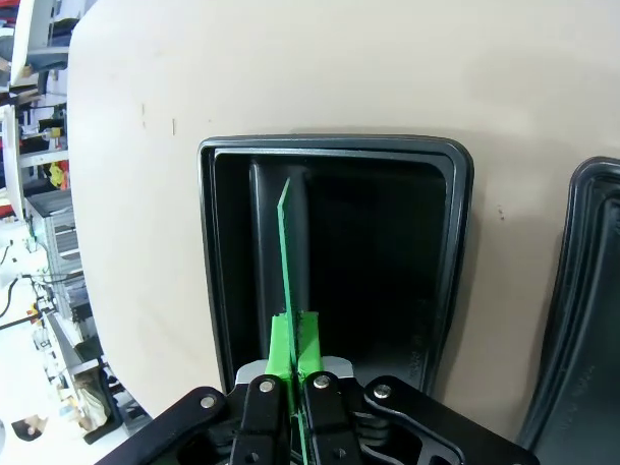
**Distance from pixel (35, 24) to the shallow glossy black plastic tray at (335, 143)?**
about 141.5 cm

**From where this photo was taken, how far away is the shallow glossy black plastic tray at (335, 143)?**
about 13.2 cm

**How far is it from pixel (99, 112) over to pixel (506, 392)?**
about 45.1 cm

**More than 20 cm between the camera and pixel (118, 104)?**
yes

